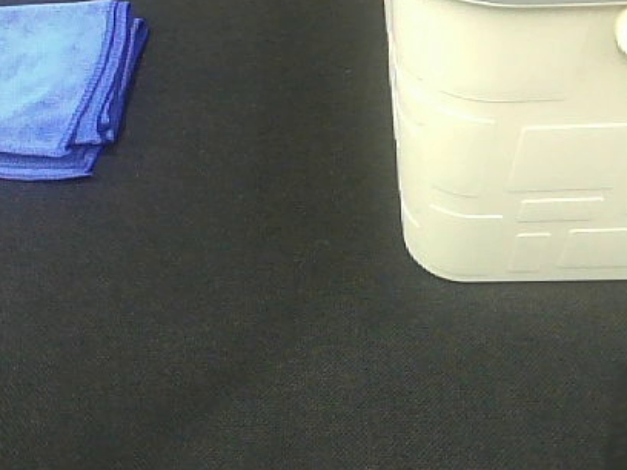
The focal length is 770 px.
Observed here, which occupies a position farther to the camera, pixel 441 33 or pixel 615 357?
pixel 615 357

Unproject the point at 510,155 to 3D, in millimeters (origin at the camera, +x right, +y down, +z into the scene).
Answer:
(86, -35, 336)

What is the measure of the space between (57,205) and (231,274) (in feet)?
0.416

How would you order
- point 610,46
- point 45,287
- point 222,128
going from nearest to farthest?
1. point 610,46
2. point 45,287
3. point 222,128

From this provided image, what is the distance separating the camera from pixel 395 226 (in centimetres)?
45.8

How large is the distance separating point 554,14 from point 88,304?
0.958 feet

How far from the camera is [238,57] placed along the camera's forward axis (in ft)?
1.842

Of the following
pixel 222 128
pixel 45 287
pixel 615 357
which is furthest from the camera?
pixel 222 128

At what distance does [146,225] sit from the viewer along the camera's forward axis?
46.9 cm

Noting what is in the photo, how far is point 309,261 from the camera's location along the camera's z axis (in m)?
0.445

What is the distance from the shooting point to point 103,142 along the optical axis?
504 millimetres

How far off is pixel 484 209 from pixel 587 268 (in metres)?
0.083

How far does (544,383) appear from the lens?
39.2cm

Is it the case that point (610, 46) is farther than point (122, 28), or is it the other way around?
point (122, 28)

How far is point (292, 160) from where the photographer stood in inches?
19.51

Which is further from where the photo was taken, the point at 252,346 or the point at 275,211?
the point at 275,211

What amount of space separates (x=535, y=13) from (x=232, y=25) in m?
0.354

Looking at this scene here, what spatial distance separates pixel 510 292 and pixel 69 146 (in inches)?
11.36

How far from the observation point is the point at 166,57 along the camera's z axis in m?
0.566

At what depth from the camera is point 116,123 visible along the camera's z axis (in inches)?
20.45

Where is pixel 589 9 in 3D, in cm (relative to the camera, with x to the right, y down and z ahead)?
(9.7, -7.9, 27.0)

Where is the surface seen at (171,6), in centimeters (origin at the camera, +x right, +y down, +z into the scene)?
(-11.3, -18.1, 60.4)

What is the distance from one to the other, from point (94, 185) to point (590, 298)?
30.6 cm
